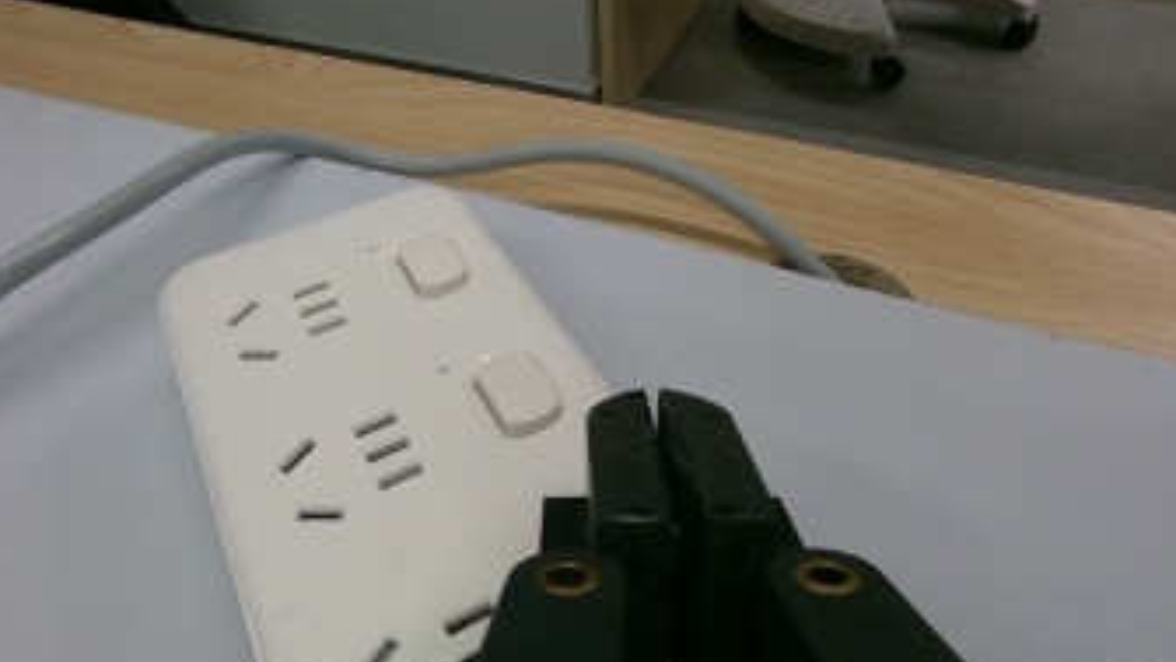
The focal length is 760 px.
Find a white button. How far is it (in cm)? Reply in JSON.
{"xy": [512, 383], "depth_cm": 13.8}
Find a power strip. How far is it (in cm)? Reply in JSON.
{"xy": [390, 380], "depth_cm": 14.2}
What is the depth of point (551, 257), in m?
0.208
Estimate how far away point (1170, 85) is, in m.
1.493
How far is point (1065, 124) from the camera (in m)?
1.419
